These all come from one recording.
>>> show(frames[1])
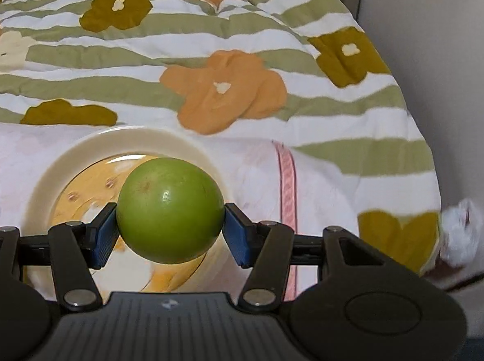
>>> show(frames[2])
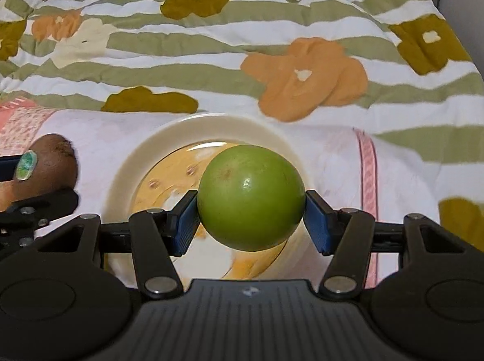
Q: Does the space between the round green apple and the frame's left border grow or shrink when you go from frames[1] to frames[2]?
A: grow
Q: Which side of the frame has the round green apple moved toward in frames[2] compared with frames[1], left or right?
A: right
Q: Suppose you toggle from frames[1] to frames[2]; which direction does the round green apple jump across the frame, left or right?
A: right
